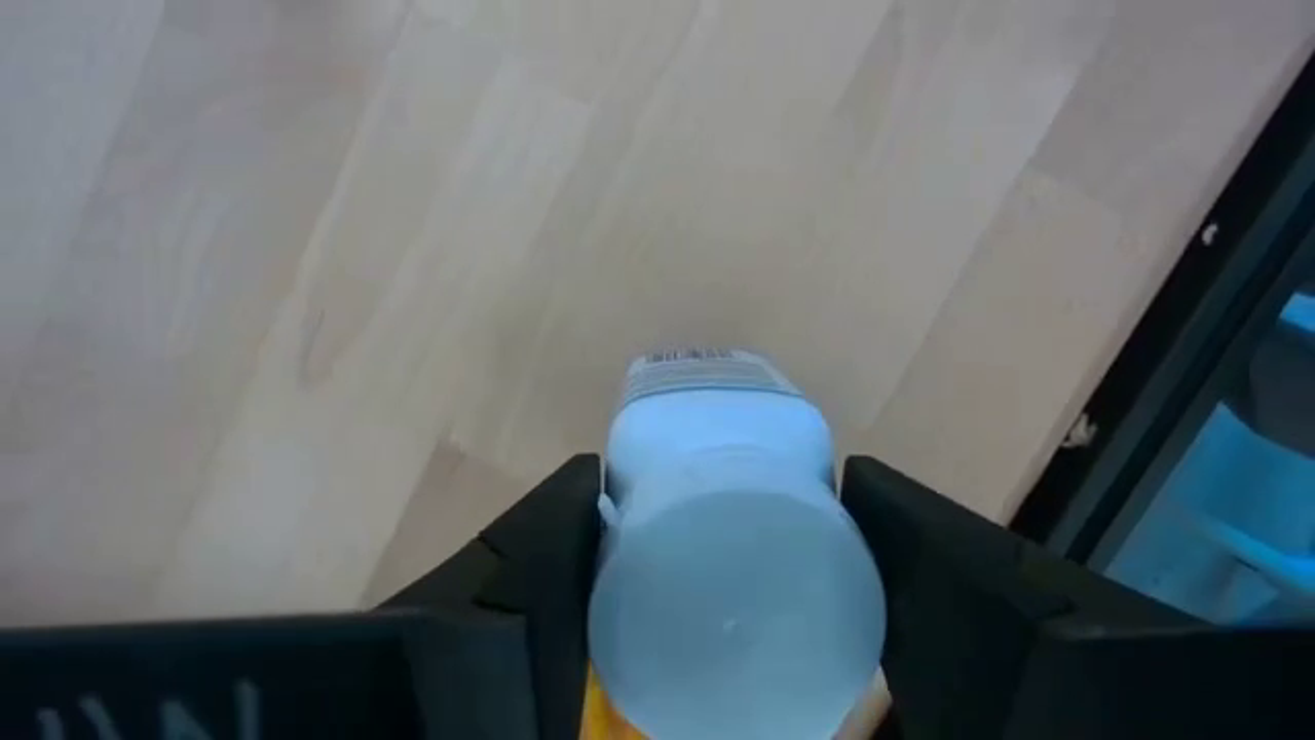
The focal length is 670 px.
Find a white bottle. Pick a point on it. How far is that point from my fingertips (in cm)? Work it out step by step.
Where the fingertips would meet: at (725, 493), depth ≈ 11.0 cm
White bottle: at (736, 605), depth ≈ 8.1 cm
Ahead = object depth − fingertip depth = 8.1 − 11.0 = -2.9 cm
Right of the fingertips ≈ -0.1 cm
Down from the fingertips ≈ 0.9 cm
Distance = √(ahead² + right² + down²) = √((-2.9)² + (-0.1)² + 0.9²) = 3.0 cm
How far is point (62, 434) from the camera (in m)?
0.160
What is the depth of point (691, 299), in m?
0.161
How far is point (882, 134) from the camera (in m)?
0.156
